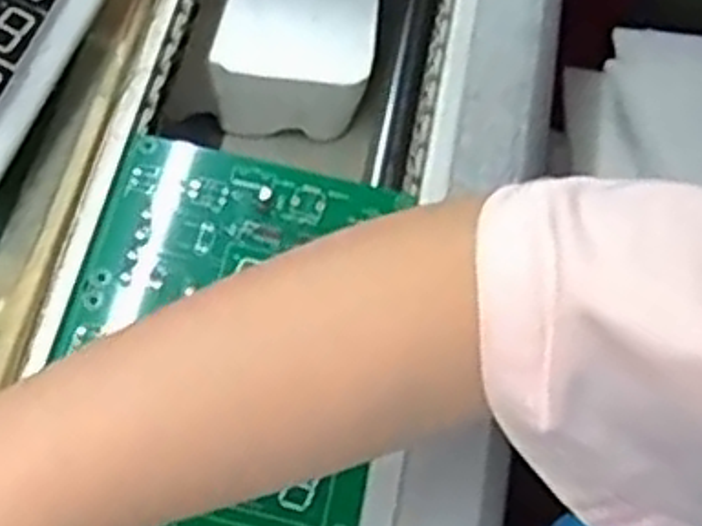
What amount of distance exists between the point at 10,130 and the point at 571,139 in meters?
0.584

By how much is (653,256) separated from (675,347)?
0.087 feet

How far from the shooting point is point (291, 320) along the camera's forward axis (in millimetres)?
287

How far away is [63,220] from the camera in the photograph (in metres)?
0.413

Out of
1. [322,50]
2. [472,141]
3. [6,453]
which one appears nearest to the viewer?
[6,453]

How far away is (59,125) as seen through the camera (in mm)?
426

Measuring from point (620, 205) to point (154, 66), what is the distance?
24.4cm

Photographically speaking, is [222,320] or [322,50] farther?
[322,50]

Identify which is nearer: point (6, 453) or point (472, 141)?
point (6, 453)

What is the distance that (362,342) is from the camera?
0.289 meters

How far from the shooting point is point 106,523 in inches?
10.70

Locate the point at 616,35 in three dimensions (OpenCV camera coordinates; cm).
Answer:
(20.8, -18.1, 85.9)

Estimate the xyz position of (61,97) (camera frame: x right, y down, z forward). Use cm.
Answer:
(-12.0, -6.9, 42.8)

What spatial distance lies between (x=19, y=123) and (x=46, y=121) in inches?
1.03

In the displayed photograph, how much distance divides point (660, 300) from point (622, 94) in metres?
0.598

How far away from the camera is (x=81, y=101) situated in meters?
0.434

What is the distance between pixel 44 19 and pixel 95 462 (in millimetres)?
211

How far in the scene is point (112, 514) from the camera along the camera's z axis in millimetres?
272

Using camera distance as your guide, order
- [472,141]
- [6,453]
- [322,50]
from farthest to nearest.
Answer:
[322,50]
[472,141]
[6,453]

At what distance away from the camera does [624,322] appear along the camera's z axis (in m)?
0.277

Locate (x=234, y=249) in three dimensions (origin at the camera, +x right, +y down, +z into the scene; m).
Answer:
(-0.048, -0.006, 0.433)

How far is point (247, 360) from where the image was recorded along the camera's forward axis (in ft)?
0.932
